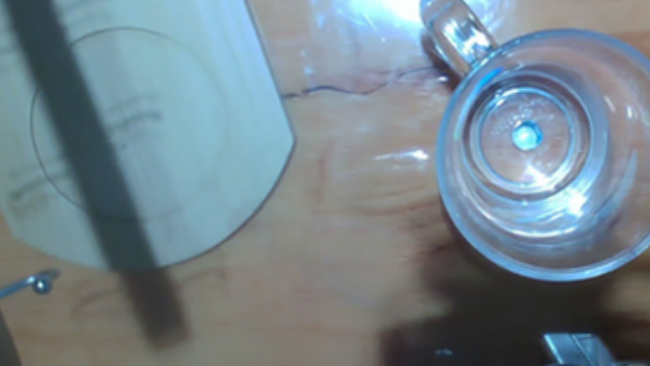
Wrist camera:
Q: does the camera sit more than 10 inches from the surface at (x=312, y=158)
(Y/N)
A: Y
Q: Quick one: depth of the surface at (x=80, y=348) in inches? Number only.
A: 17.9
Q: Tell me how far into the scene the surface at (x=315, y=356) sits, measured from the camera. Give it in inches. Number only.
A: 17.4
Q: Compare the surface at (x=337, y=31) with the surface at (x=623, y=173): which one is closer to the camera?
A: surface at (x=623, y=173)
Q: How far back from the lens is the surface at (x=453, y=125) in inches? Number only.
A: 11.8
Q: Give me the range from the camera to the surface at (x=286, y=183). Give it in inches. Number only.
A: 17.0
